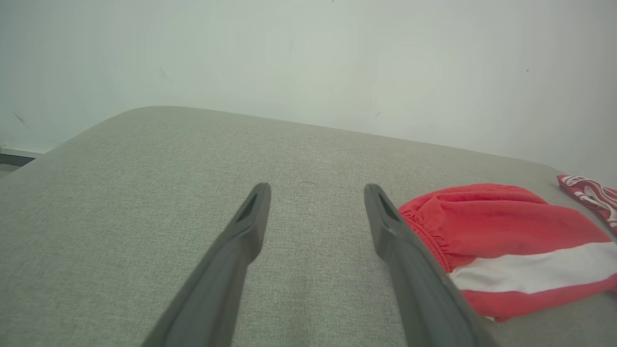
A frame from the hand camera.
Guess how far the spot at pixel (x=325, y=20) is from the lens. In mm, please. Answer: Roughly 554 millimeters
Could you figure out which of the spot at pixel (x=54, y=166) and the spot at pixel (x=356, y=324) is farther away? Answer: The spot at pixel (x=54, y=166)
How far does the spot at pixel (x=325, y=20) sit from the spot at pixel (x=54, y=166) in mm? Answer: Roughly 593 millimeters
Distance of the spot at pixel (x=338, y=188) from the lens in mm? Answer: Roughly 301 millimeters
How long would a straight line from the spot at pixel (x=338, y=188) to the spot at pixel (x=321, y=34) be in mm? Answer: Roughly 465 millimeters
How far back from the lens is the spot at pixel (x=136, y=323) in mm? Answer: Roughly 160 millimeters
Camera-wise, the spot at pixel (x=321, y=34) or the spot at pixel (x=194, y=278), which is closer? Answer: The spot at pixel (x=194, y=278)
